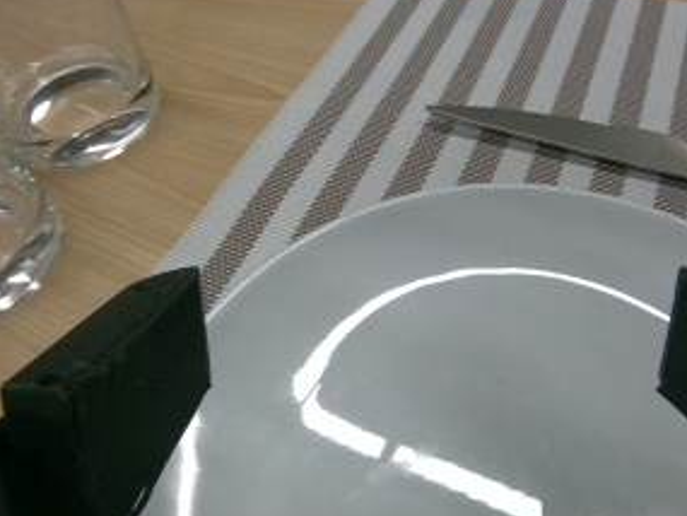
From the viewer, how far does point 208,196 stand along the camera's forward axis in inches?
7.91

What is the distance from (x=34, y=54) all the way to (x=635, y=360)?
0.23m

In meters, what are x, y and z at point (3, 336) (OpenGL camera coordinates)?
(-0.109, -0.025, -0.178)

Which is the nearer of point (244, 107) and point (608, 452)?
point (608, 452)

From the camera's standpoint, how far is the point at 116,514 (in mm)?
69

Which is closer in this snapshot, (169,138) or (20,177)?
(20,177)

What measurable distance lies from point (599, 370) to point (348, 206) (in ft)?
0.33

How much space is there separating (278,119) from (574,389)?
15.3cm

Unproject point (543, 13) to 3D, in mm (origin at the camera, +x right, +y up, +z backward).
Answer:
(96, 117, -241)

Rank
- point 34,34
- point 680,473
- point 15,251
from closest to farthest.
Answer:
point 680,473
point 15,251
point 34,34

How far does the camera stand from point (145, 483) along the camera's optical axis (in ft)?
0.25

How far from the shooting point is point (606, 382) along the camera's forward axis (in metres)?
0.14

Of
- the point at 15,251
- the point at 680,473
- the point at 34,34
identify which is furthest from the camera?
the point at 34,34

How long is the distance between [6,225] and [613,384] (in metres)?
0.20

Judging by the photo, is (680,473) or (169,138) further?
(169,138)

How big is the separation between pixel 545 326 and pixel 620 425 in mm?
32

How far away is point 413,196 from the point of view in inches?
6.45

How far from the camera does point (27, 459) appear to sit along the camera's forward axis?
0.06 m

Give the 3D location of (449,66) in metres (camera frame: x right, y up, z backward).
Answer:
(0.047, 0.085, -0.227)

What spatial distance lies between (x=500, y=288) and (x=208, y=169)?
12.1 centimetres

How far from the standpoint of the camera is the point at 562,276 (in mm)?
152

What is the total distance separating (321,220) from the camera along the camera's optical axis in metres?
0.19

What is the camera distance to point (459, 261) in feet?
0.52
